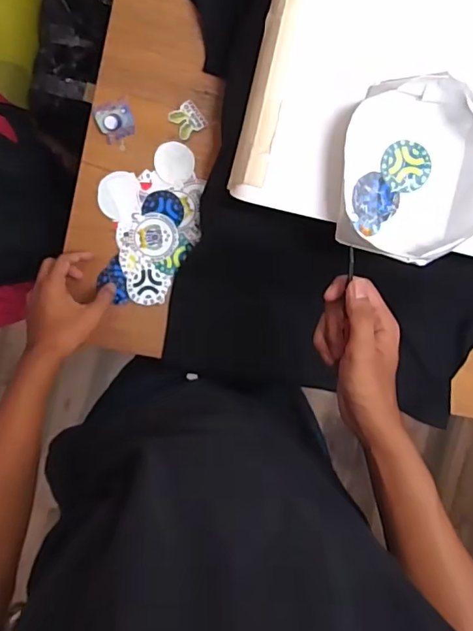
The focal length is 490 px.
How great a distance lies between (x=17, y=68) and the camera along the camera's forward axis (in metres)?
1.234

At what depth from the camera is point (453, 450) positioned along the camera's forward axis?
5.570ft

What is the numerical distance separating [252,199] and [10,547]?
0.401 meters

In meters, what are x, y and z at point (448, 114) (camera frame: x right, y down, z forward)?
(0.232, -0.220, 0.527)

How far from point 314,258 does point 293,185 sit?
0.158 m

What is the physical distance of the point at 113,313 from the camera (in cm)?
68.7

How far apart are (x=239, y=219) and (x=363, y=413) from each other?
1.094 ft

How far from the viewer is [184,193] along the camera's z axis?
669 millimetres

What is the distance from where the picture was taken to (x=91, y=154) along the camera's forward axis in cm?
64.9

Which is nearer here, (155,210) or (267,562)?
(267,562)

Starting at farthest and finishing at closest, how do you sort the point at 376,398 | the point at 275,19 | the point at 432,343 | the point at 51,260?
the point at 432,343 → the point at 51,260 → the point at 275,19 → the point at 376,398

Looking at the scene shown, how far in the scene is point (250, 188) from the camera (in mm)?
540

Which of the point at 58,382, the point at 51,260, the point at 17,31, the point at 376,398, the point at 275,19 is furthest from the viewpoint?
the point at 58,382

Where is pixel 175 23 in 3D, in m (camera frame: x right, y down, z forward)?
(-0.083, -0.395, 0.633)

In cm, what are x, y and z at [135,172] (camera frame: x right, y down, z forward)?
(-13.9, -19.8, 66.2)

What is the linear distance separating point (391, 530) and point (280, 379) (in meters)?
0.284

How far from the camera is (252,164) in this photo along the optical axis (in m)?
0.530

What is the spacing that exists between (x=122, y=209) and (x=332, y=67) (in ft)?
1.061

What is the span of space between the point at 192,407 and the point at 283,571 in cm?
23.3

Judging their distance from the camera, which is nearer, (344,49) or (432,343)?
(344,49)

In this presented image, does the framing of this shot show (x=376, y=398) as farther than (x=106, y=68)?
No

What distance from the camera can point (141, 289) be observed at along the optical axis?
2.245ft

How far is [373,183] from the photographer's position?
0.541m
